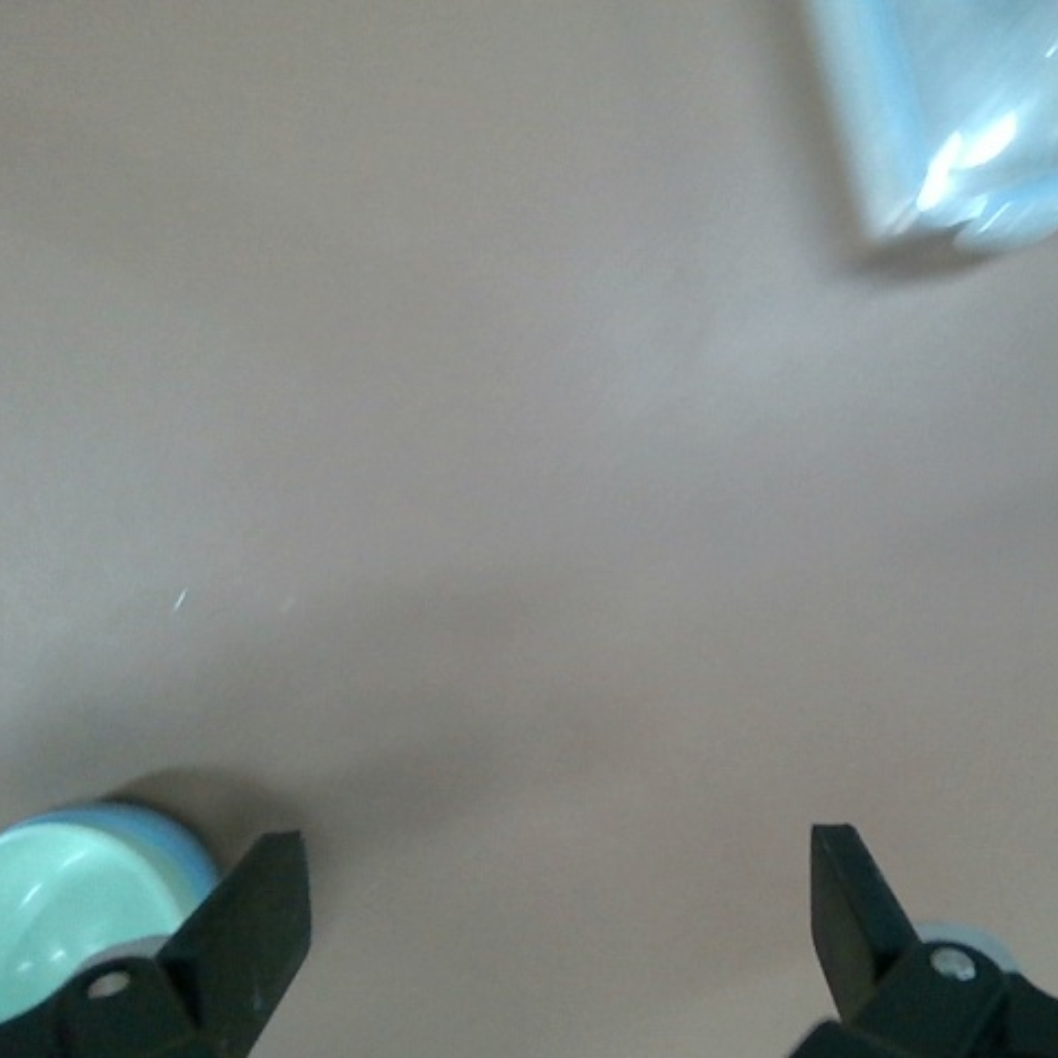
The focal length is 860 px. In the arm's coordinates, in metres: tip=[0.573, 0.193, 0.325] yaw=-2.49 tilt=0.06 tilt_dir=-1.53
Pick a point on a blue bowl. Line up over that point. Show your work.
Blue bowl: at (144, 834)
Where the gripper would land: (574, 600)
Offset right in the image ≈ -0.218 m
Offset up in the image ≈ -0.106 m
Image right, in the arm's axes = (cos(yaw), sin(yaw)) = (cos(-2.49), sin(-2.49)) = (-0.795, -0.606)
Image up, in the arm's axes = (-sin(yaw), cos(yaw)) = (0.606, -0.795)
Move = offset right · image right + offset up · image up = -0.218 · (-0.795, -0.606) + (-0.106) · (0.606, -0.795) = (0.109, 0.216) m
Target = tip + move = (0.573, 0.193) + (0.109, 0.216) = (0.682, 0.409) m
Distance to move = √(0.109² + 0.216²) = 0.242 m
Lined up before moving (within 0.02 m)? 0.242 ≥ 0.02, so no
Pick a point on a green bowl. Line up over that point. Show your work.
Green bowl: at (31, 924)
Where the gripper would land: (574, 600)
Offset right in the image ≈ -0.272 m
Offset up in the image ≈ -0.149 m
Image right, in the arm's axes = (cos(yaw), sin(yaw)) = (cos(-2.49), sin(-2.49)) = (-0.795, -0.606)
Image up, in the arm's axes = (-sin(yaw), cos(yaw)) = (0.606, -0.795)
Move = offset right · image right + offset up · image up = -0.272 · (-0.795, -0.606) + (-0.149) · (0.606, -0.795) = (0.126, 0.283) m
Target = tip + move = (0.573, 0.193) + (0.126, 0.283) = (0.699, 0.476) m
Distance to move = √(0.126² + 0.283²) = 0.310 m
Lined up before moving (within 0.02 m)? 0.310 ≥ 0.02, so no
